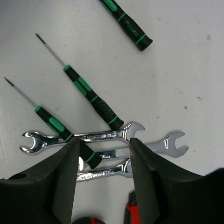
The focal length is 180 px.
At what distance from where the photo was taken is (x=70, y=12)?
21.4 centimetres

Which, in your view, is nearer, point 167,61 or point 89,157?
point 89,157

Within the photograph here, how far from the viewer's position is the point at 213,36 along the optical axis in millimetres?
275

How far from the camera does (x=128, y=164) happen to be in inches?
9.93

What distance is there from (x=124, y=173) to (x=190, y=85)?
0.158 m

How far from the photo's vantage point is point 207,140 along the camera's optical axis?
0.291m

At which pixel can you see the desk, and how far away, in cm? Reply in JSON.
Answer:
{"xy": [188, 70], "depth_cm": 26.8}

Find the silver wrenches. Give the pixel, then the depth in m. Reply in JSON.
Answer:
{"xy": [104, 135], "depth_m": 0.239}

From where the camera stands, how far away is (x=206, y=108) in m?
0.284

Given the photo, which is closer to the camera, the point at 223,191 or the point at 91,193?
the point at 223,191

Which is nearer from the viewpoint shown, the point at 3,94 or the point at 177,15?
the point at 3,94

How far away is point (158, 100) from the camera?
25.9cm

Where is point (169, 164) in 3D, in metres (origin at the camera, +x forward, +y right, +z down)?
(0.090, 0.028, 0.025)

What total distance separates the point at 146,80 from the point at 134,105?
1.47 inches

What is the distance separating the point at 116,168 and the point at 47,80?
144 millimetres

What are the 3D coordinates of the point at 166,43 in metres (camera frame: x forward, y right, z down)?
(0.254, 0.075, -0.094)

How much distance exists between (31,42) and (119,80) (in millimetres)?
113

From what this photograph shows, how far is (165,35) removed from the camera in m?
0.252

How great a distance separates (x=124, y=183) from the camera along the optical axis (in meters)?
0.256
